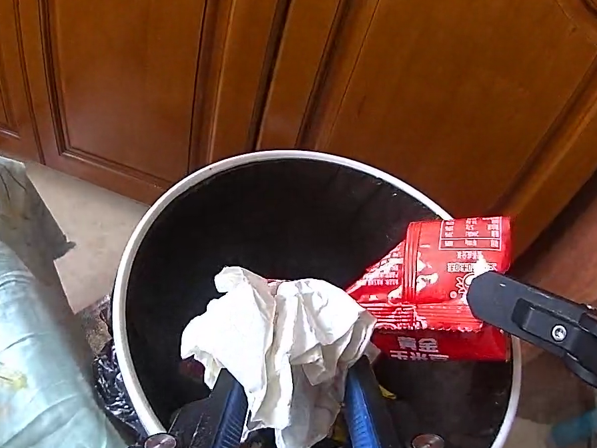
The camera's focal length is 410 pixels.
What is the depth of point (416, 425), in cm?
8.5
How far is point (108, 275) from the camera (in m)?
0.71
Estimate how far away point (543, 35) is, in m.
0.34
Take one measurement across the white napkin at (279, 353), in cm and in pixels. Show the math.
Physical size ≈ 4.2 cm
Edge pixels: (206, 309), (343, 391)
Size in the image = √((343 - 206)² + (391 - 309)²) = 160 px
